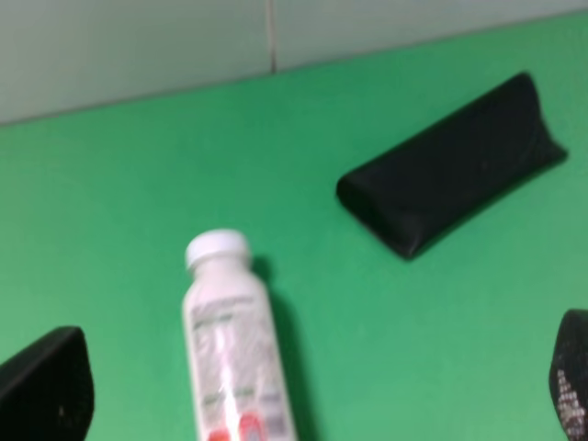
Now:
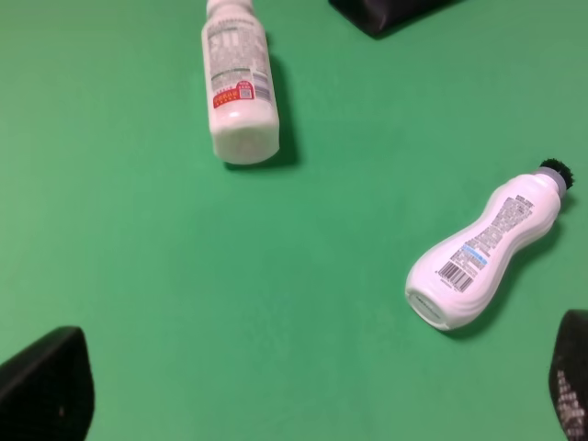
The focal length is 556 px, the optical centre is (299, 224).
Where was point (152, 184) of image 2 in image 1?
out of view
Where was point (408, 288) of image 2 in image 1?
out of view
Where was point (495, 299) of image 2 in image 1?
out of view
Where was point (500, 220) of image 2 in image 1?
out of view
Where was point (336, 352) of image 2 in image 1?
out of view
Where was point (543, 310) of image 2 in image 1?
out of view
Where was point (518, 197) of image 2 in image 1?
out of view
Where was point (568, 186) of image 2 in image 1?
out of view
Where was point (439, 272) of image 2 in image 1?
out of view
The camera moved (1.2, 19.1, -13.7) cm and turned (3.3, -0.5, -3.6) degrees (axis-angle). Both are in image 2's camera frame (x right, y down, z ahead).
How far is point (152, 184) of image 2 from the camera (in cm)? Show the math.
Match in image 1: out of view, so can't triangulate
Depth by eye ≈ 41.0 cm
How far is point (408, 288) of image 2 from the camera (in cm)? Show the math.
Match in image 1: out of view, so can't triangulate
Depth by eye ≈ 34.9 cm
